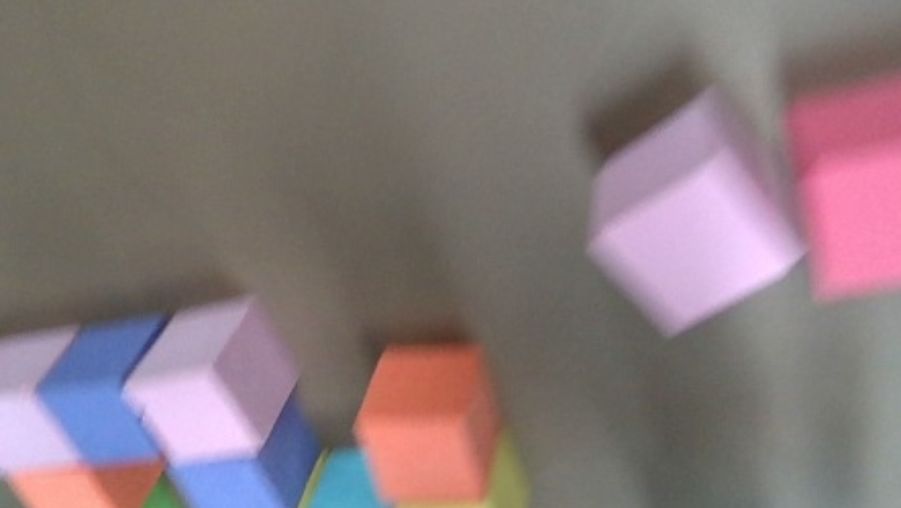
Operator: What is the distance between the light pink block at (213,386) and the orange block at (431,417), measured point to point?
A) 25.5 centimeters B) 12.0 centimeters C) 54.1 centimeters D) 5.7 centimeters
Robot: B
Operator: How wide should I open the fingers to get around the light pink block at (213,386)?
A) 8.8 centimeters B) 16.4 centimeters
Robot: A
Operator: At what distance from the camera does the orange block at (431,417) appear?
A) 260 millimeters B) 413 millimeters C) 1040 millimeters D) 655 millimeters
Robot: B
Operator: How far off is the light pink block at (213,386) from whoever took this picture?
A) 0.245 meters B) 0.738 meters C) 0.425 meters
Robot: C
